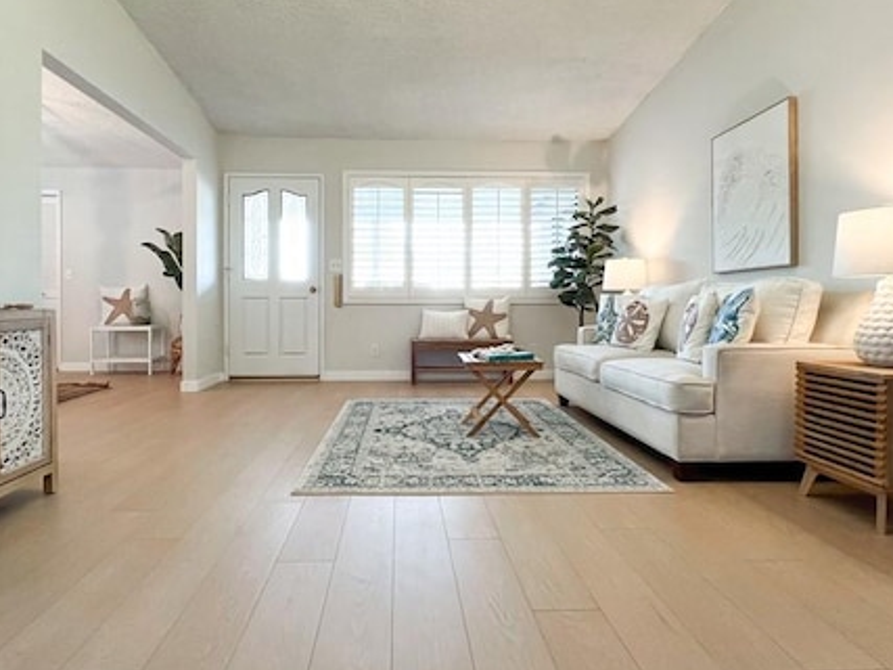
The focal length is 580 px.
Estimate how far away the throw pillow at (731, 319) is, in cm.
283.0
